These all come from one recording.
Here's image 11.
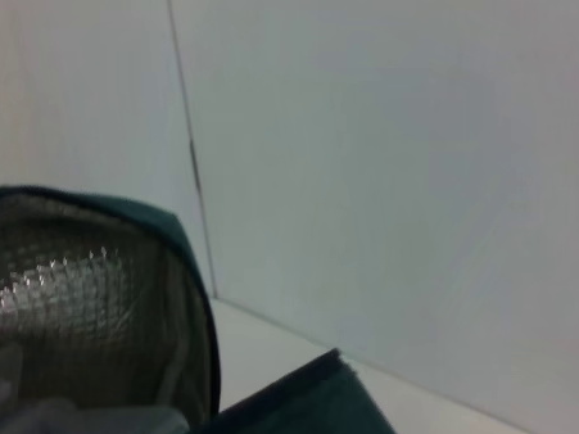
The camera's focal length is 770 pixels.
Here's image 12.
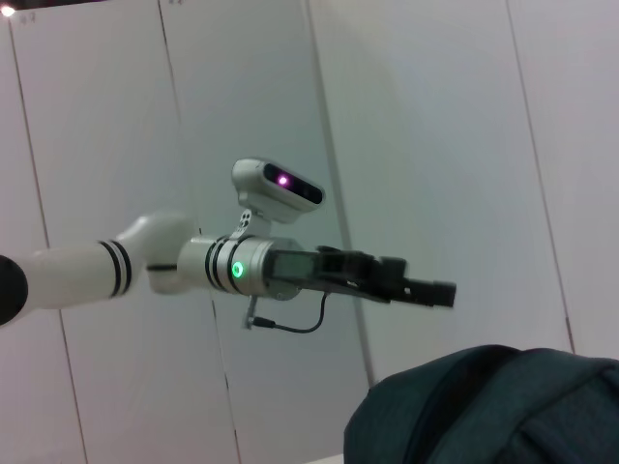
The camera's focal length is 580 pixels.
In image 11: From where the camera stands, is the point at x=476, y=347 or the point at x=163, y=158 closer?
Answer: the point at x=476, y=347
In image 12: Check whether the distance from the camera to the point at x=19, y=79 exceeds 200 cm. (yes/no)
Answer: no
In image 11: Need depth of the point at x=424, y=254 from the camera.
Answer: 46.6 cm
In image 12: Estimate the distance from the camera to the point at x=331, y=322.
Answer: 140.5 cm
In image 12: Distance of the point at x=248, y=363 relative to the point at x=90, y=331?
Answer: 36.8 cm
